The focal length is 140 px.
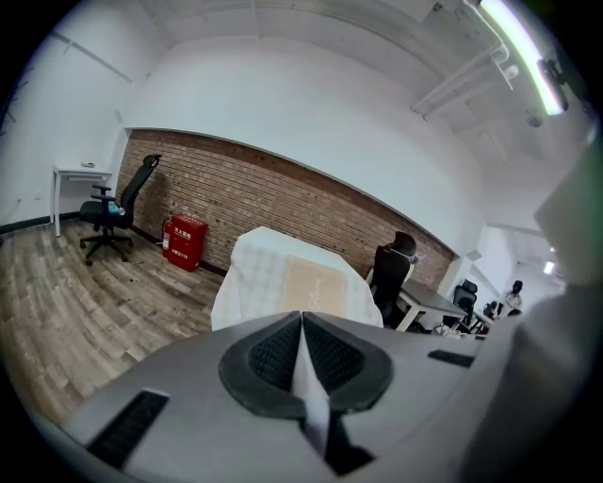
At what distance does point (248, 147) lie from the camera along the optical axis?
4.155 feet

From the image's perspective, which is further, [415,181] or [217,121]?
[415,181]

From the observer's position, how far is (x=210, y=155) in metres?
1.25

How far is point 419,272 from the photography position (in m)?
1.70

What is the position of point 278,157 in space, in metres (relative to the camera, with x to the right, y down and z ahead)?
(-0.220, -0.858, 1.306)

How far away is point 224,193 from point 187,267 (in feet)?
2.96

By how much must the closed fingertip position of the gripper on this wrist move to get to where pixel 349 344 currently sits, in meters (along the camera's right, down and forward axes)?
(0.017, 0.000, -0.048)

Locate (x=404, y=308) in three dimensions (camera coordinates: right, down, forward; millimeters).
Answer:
(1215, 783, 1343)

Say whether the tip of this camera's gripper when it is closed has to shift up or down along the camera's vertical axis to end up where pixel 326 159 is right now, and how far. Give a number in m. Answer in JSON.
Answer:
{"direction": "up", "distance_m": 0.820}

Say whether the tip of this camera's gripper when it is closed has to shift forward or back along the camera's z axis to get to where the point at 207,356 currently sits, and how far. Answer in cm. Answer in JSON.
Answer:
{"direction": "back", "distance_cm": 6.3}

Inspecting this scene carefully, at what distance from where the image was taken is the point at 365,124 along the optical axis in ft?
3.72

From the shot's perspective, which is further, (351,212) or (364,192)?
(351,212)

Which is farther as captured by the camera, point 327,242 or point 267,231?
point 327,242

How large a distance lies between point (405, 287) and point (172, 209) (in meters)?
2.63

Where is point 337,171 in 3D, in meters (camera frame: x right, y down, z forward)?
(0.355, -0.667, 1.239)

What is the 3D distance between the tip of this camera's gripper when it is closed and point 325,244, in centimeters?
143.4

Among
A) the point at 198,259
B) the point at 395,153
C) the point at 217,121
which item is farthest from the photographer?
the point at 198,259

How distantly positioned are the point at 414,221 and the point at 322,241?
1.11m

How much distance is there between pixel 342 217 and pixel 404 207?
724mm

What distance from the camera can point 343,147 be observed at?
3.901 ft

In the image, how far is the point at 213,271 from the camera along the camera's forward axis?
1.51 m

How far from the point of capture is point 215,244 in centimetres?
145.7

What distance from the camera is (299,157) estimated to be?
119.5 centimetres

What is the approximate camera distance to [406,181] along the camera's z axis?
128.2cm

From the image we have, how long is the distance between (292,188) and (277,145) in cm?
43.2

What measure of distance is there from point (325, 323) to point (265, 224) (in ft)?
4.67

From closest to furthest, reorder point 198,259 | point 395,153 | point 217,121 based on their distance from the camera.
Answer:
point 217,121
point 395,153
point 198,259
